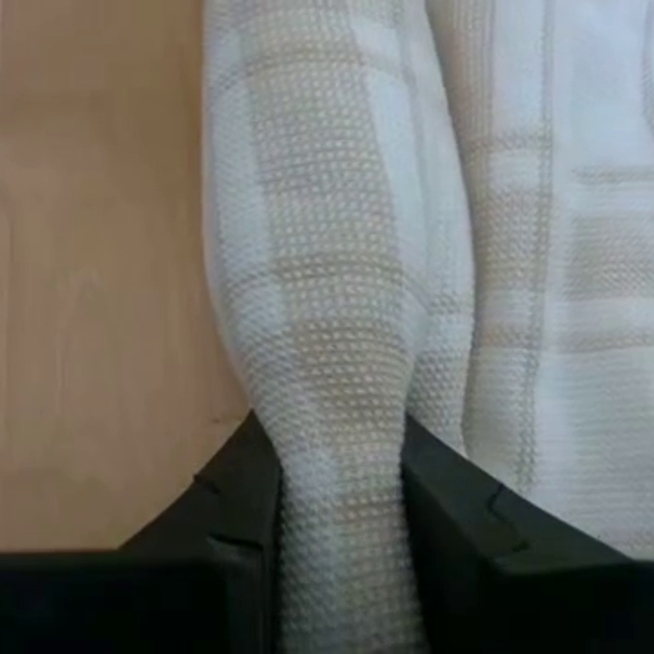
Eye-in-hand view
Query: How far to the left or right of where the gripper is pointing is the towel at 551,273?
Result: Right: 0.042 m
